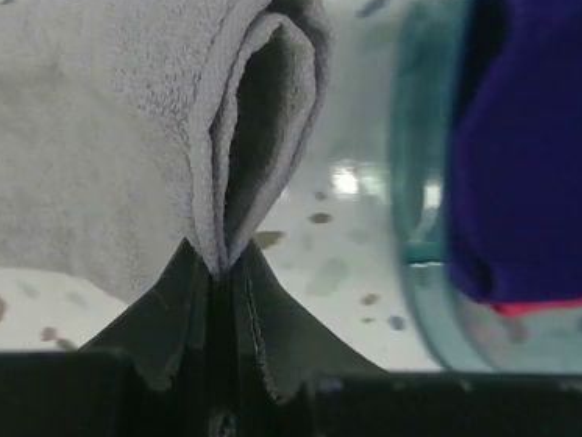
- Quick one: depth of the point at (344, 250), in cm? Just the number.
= 33.1
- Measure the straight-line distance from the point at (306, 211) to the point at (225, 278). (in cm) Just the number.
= 20.6
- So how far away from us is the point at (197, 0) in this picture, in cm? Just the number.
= 12.1
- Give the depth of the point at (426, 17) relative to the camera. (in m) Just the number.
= 0.212
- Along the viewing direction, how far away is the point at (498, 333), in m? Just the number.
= 0.349
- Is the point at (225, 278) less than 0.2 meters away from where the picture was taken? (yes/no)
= yes
